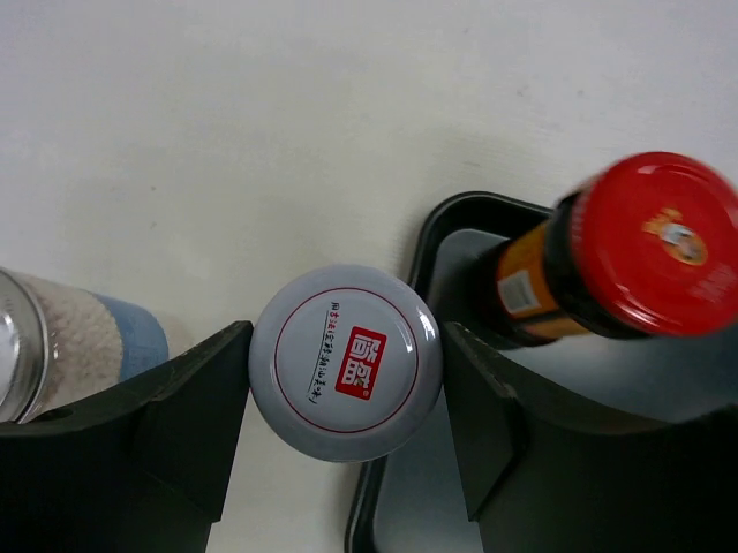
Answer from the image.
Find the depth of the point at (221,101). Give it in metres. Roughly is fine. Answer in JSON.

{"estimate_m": 0.30}

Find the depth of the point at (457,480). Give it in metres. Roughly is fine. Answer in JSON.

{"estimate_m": 0.27}

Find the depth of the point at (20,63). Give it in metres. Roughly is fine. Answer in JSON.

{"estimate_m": 0.29}

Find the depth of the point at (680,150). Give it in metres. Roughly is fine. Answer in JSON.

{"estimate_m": 0.31}

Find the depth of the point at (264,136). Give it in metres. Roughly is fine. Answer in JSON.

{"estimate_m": 0.29}

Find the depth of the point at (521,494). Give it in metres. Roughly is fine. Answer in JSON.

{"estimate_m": 0.07}

